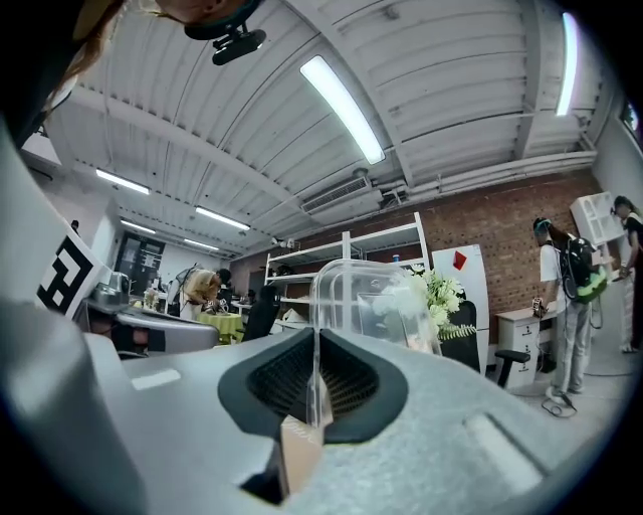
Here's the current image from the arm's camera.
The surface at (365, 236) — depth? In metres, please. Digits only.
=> 1.970
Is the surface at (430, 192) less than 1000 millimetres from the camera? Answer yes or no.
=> No
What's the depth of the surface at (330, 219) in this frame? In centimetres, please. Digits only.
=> 292.8
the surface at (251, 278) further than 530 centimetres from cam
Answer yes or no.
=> No
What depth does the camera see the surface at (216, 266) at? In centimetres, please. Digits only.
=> 507.7
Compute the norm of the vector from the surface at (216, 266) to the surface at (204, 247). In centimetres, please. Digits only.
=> 84.5
